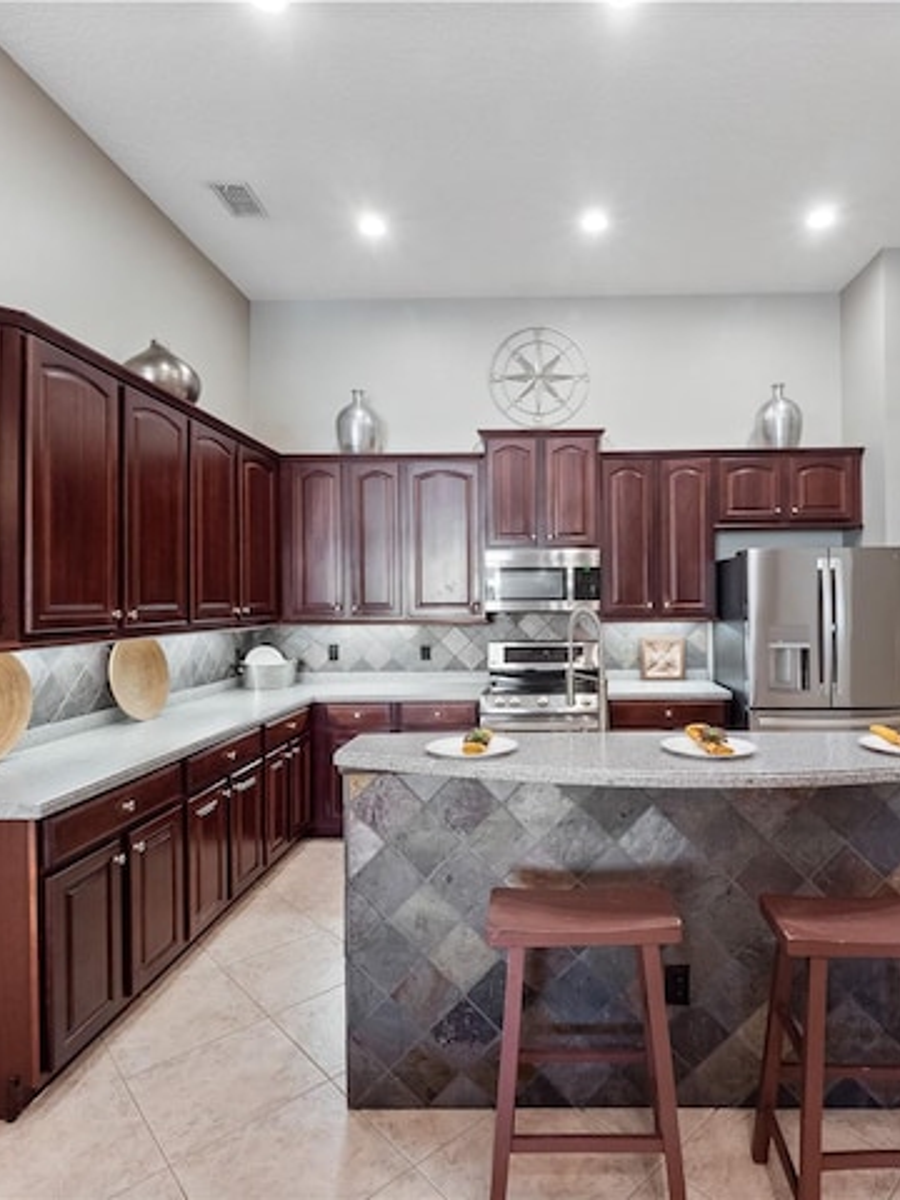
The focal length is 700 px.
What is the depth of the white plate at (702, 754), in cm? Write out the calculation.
Opposite edges: (660, 747), (757, 752)
Real size ~ 28.1 cm
Size in pixels = sqrt((757 - 660)**2 + (752 - 747)**2) = 97 px
Distance = focal length * real size / size in pixels = 700 * 28.1 / 97 = 202.8 cm
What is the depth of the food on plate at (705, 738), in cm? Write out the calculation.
Opposite edges: (690, 723), (730, 755)
Real size ~ 14.9 cm
Size in pixels = sqrt((730 - 690)**2 + (755 - 723)**2) = 51 px
Distance = focal length * real size / size in pixels = 700 * 14.9 / 51 = 204.5 cm
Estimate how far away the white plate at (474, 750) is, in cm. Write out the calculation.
Opposite edges: (424, 747), (518, 747)
Real size ~ 27.0 cm
Size in pixels = 518 - 424 = 94 px
Distance = focal length * real size / size in pixels = 700 * 27.0 / 94 = 201.1 cm
